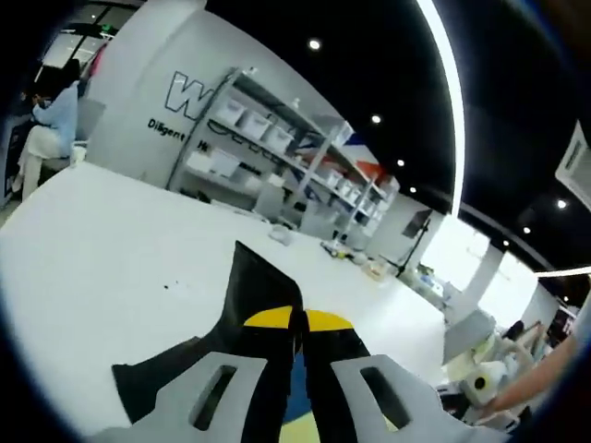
### From where this photo was taken, how far away is the surface at (267,320) (metres)?
The depth is 0.09 metres.

### Find the distance between the surface at (207,326) and the camera. Report lengths in metres.
Estimated at 0.29 metres.

### Depth reading at the surface at (245,206) (metres)?
I'd say 2.70 metres.

### how far away is the surface at (192,72) from the camera in this shot
Report lengths in metres.
I'd say 1.57 metres.

### is the surface at (437,191) behind the surface at (307,124) depth-wise
yes

### How far off is the surface at (192,72) from the surface at (245,206) (metres)?
Close to 2.00 metres.

